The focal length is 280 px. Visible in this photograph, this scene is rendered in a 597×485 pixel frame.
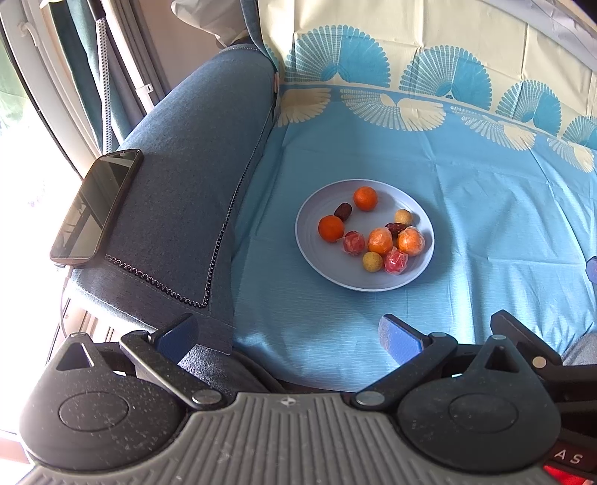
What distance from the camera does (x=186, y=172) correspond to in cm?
31.2

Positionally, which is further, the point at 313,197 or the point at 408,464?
the point at 313,197

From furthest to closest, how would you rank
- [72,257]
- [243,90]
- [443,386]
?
1. [243,90]
2. [72,257]
3. [443,386]

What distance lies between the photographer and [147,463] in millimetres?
35

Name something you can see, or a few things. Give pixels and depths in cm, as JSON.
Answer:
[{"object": "armrest", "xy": [187, 157], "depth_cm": 32.0}]

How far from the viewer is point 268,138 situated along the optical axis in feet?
1.803

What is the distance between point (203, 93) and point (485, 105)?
694mm

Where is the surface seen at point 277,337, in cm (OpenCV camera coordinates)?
(-1.6, 10.5, 31.6)

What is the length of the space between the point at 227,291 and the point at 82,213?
196 millimetres

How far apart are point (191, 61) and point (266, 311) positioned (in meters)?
0.919

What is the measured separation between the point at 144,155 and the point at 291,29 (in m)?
0.482

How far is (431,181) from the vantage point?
0.440 m

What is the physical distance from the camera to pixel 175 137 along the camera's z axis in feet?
1.066

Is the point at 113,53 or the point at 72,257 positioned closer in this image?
the point at 72,257

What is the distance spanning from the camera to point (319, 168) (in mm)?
473

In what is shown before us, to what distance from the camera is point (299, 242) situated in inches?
14.16

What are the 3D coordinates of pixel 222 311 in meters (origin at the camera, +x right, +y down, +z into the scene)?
(-0.078, 0.071, 0.304)

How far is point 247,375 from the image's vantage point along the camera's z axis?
0.920 ft
